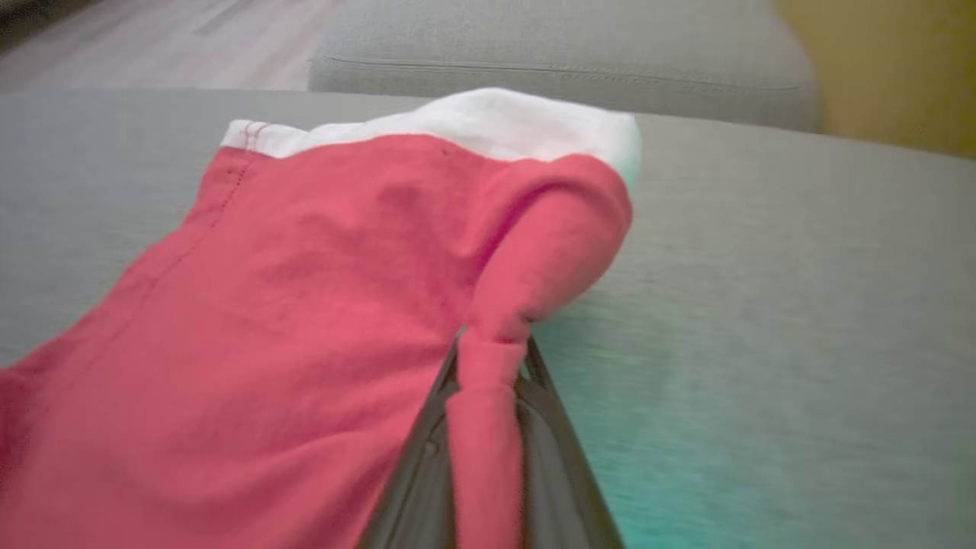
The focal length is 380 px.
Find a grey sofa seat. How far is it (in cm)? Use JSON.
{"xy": [703, 59], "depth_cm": 35.7}
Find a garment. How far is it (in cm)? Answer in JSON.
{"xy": [211, 410], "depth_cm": 9.2}
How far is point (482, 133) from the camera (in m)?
0.118
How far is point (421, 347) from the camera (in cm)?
10.2
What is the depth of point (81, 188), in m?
0.194
